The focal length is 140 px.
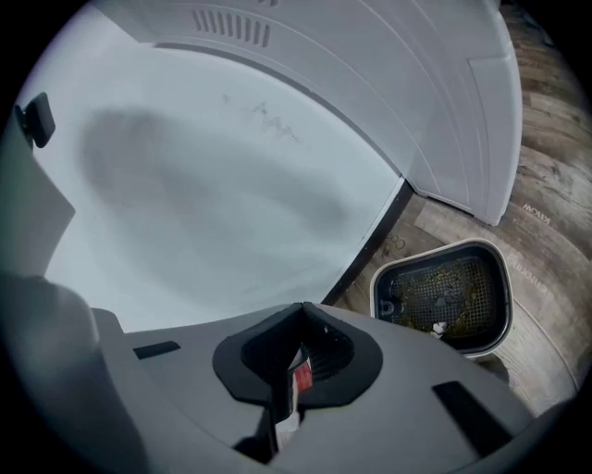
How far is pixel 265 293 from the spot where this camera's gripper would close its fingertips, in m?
0.349

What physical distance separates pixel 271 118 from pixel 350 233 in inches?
13.39

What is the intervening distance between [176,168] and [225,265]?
9.61 inches

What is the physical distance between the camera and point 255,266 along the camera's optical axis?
0.355 metres

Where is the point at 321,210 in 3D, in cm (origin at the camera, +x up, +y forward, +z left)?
(6.0, 32.8, -5.0)

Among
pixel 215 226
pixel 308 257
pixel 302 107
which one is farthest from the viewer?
pixel 308 257

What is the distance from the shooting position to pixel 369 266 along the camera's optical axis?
18.25 inches

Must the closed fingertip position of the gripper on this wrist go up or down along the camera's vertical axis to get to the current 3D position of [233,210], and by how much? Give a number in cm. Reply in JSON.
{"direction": "up", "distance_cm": 10.4}

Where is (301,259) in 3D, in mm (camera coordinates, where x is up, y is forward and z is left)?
(-68, 388, -2)

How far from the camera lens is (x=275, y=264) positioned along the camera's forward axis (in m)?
0.369

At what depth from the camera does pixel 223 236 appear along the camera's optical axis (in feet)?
0.950

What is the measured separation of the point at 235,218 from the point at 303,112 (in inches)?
9.89

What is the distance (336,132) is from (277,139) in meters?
0.121

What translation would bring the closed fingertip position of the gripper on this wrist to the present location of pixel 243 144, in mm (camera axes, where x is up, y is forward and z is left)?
(216, 109, 95)

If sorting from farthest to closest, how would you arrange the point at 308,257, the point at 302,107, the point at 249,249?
the point at 308,257, the point at 249,249, the point at 302,107

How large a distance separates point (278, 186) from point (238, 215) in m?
0.104

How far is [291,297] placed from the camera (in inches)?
18.18

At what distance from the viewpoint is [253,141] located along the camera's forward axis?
0.218 metres

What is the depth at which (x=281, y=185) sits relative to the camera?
274 mm

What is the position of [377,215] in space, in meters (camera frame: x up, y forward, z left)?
(0.061, 0.388, -0.233)

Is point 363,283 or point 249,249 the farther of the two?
point 363,283

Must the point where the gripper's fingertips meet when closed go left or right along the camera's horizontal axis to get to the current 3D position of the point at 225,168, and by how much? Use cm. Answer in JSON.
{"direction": "left", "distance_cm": 13.2}

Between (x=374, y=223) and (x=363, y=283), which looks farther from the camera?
(x=363, y=283)

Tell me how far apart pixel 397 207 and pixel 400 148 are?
0.205 m

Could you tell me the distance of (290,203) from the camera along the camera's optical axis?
0.298 metres

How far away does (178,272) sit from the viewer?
0.970ft

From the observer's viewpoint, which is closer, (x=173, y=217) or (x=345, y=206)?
(x=173, y=217)
